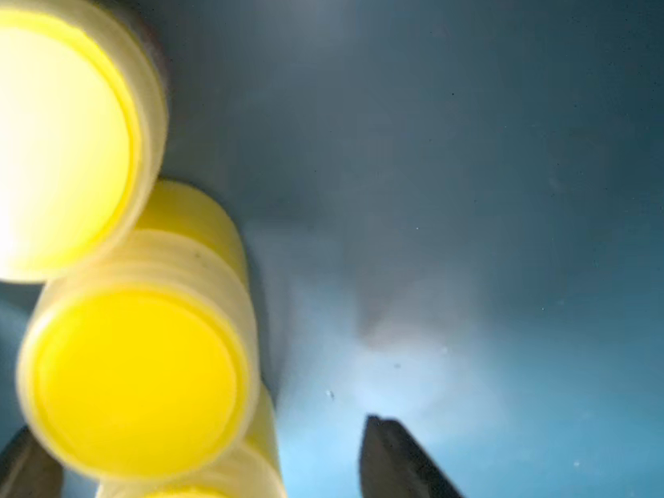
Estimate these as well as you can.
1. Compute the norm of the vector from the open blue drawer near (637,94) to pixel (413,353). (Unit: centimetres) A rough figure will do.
About 6 centimetres.
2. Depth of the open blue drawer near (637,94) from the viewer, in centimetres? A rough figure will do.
The camera is 11 centimetres from the open blue drawer near (637,94).
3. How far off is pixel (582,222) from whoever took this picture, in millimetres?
I'd say 121 millimetres.
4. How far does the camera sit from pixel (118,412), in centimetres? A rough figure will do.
The depth is 8 centimetres.
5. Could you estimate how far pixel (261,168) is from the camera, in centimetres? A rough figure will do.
Close to 10 centimetres.
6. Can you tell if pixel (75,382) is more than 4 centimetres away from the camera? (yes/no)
yes
